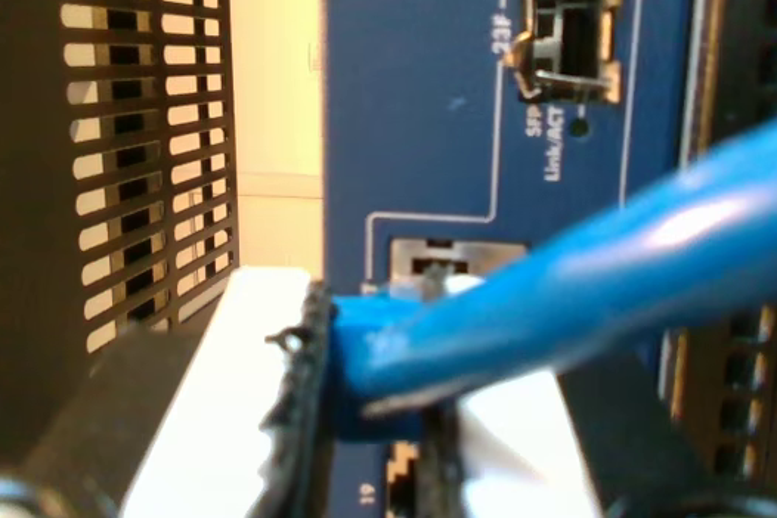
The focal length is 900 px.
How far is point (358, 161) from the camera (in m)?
0.114
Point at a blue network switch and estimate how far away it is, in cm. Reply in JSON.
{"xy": [440, 158], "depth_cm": 11.2}
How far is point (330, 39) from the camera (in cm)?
11.0
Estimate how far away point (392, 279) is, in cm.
11.7
